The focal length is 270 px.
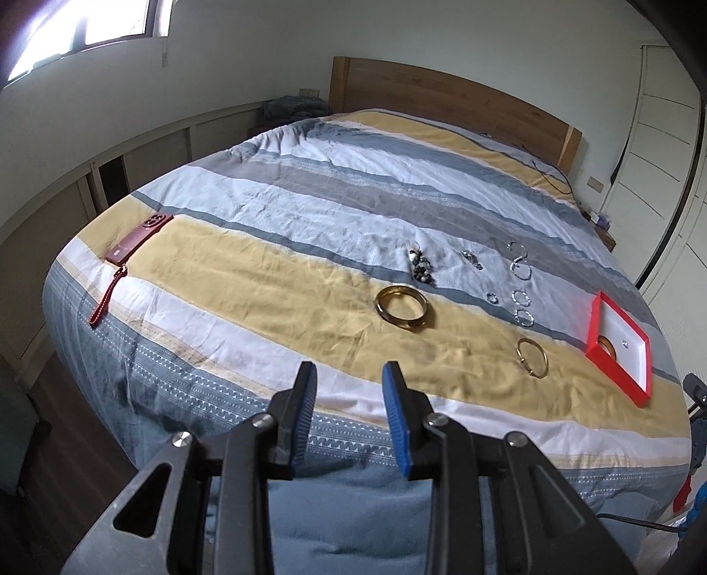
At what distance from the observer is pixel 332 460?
0.21 meters

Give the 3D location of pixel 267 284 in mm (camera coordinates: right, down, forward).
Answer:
(-114, -19, 367)

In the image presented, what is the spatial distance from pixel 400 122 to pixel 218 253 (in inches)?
54.74

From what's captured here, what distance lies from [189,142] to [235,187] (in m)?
1.08

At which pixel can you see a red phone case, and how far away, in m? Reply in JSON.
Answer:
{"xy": [139, 238], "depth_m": 0.403}

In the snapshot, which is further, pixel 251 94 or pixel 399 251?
pixel 251 94

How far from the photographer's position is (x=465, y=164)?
1.06m

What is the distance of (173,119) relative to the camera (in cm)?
96.8

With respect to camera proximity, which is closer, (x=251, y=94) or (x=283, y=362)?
(x=283, y=362)

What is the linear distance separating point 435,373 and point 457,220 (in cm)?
42.5

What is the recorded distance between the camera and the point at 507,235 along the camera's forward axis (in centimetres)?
58.7

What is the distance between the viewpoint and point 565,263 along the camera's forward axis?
55.4 cm

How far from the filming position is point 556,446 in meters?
0.23

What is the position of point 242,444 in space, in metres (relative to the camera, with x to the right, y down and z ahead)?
(-0.030, 0.040, 0.063)

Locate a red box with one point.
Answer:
[609, 356]

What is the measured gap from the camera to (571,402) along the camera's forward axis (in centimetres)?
28.0

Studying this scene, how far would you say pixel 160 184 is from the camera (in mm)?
537

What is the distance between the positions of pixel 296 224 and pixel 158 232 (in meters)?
0.28

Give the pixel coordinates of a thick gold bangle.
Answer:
[401,306]

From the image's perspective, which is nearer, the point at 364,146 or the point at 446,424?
the point at 446,424

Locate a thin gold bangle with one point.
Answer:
(533, 356)
